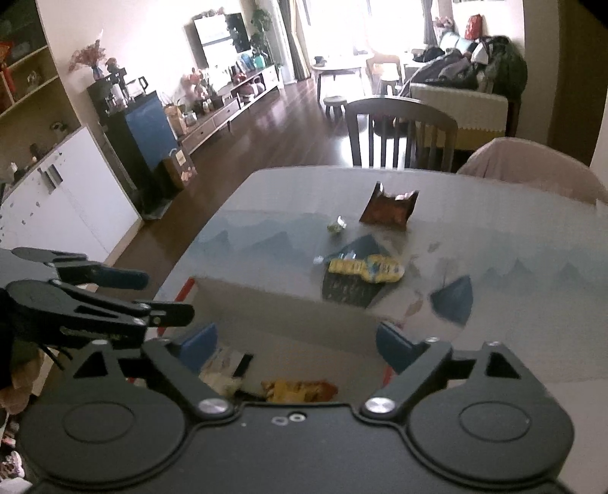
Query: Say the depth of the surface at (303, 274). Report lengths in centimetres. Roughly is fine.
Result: 48 centimetres
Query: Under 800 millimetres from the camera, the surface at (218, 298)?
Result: yes
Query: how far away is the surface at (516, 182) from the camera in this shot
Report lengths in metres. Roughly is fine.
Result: 0.63 metres
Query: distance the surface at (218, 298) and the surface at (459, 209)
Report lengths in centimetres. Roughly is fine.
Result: 49 centimetres
